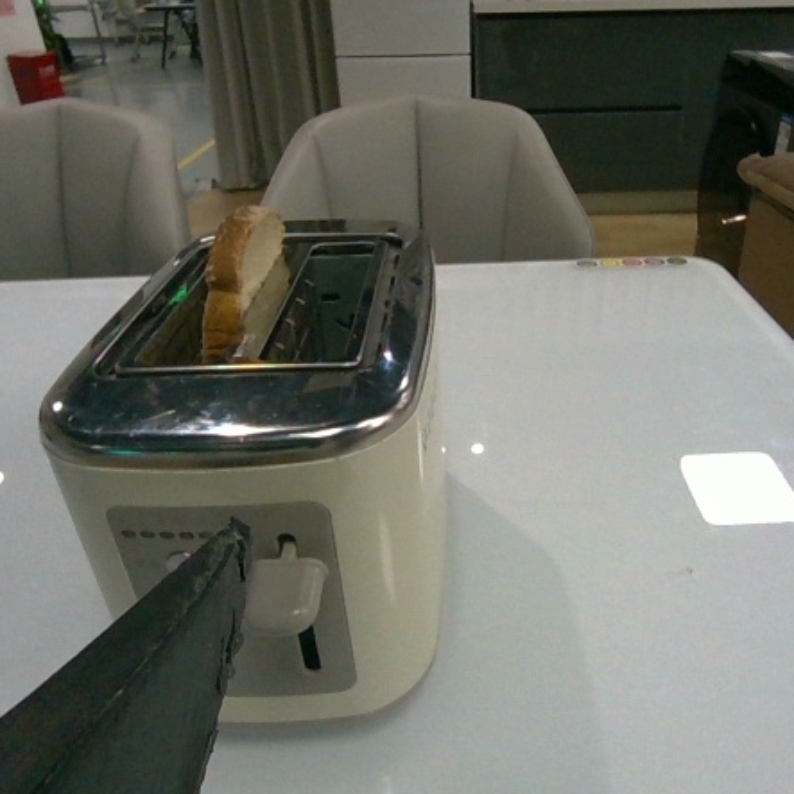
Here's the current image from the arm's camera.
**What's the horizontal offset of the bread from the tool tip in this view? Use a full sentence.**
The left/right gap between the gripper fingers and the bread measures 10.5 centimetres to the left.

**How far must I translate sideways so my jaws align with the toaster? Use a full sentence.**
To line the gripper up with the toaster, it needs to move 6.1 centimetres to the left.

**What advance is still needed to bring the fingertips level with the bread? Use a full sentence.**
The forward distance from the fingertips along the gripper's pointing direction to the bread is 23.3 centimetres.

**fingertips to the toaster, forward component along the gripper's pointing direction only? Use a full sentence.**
The axial distance from the jaws to the toaster is 12.9 centimetres.

